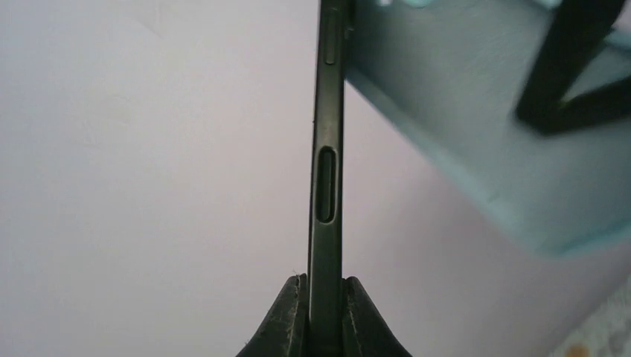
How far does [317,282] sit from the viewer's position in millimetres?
77

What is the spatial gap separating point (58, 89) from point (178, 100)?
0.154 meters

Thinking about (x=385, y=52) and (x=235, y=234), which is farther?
(x=235, y=234)

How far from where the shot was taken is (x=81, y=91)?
412mm

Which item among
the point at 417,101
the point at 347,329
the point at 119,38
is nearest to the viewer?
the point at 347,329

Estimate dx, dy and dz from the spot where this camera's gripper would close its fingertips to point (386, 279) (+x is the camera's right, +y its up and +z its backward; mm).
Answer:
(92, -103, -339)

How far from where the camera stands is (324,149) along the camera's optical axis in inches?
3.45

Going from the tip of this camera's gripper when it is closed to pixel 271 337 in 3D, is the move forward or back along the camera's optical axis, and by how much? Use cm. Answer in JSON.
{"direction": "back", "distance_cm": 3.6}

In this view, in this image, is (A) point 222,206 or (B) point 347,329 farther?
(A) point 222,206

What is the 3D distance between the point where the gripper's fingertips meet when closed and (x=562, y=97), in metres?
0.096

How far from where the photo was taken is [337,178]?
84mm

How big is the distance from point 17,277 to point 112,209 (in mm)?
158

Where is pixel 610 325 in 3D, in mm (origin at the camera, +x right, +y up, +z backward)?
(375, -189, -408)

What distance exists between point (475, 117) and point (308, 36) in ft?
1.113

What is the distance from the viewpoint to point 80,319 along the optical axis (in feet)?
1.425

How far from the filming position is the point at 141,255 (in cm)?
42.8

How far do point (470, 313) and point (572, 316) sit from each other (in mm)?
144

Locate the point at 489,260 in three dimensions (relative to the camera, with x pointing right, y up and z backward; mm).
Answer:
(234, -113, -435)

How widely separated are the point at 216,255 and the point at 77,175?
0.210 metres

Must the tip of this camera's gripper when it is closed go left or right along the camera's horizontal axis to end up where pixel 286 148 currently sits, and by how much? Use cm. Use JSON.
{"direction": "left", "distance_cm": 4.2}

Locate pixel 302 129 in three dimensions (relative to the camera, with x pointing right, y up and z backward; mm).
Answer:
(-19, 63, -423)

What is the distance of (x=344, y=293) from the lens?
7.7 cm

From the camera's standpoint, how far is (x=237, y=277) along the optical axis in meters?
0.432

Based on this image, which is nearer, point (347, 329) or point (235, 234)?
point (347, 329)

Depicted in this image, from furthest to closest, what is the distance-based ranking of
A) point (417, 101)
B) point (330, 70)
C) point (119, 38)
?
1. point (119, 38)
2. point (417, 101)
3. point (330, 70)

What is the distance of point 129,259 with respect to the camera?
0.428 m

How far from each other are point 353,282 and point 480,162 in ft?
0.271
